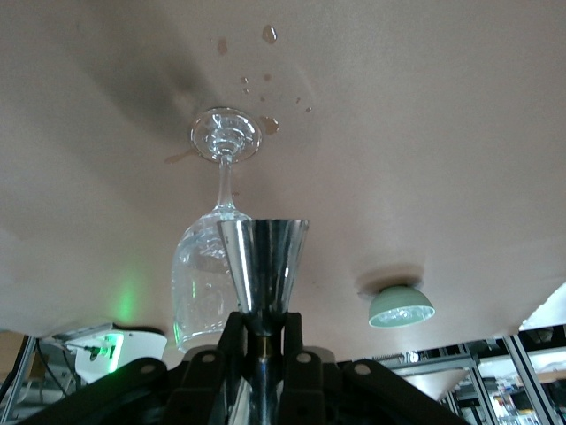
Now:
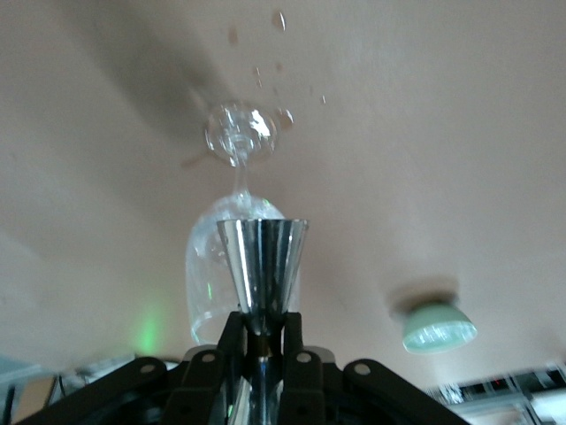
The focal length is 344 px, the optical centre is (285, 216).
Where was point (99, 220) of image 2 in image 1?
[79, 207]
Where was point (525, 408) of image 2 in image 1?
[472, 370]
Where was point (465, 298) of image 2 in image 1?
[428, 283]
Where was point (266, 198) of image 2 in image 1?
[248, 193]
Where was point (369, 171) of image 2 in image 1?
[348, 174]
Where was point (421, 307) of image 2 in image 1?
[388, 290]
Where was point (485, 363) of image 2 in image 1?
[441, 335]
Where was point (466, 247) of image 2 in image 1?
[433, 241]
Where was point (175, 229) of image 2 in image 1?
[156, 217]
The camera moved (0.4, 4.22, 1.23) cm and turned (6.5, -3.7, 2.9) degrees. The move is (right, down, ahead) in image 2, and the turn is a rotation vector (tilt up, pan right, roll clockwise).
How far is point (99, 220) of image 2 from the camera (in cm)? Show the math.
In image 1: (79, 207)
Lens distortion: small
Without the rotation = (79, 207) rotated by (-6.5, 3.7, -2.9) degrees = (108, 255)
Disparity in y = 255 - 220 = 35 px
Pixels from centre = 255 - 216 = 39 px
Depth = (focal length * move down - pixels from centre * move ahead) / disparity = (344 * 4.22 - 39 * 1.23) / 35 = (1451.68 - 47.97) / 35 = 1403.71 / 35 = 40.1 cm
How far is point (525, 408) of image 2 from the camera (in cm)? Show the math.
In image 1: (472, 370)
Lens distortion: small
Without the rotation = (472, 370) rotated by (-6.5, 3.7, -2.9) degrees = (524, 416)
Disparity in y = 416 - 408 = 8 px, too small to triangulate
Depth by eye ~ 159.3 cm
